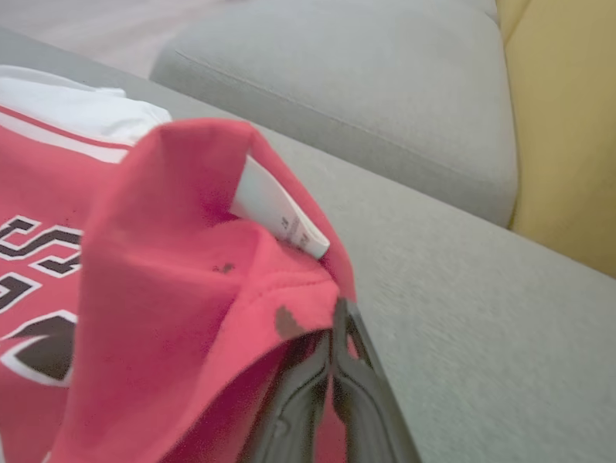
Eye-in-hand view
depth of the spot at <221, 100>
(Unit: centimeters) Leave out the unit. 53.6
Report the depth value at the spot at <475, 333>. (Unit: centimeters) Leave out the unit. 26.4
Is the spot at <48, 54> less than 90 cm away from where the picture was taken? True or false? true
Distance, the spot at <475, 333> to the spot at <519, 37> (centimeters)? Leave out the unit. 99.3
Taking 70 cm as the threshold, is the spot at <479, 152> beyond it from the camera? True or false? false
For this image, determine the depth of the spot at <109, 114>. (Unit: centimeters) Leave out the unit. 28.2
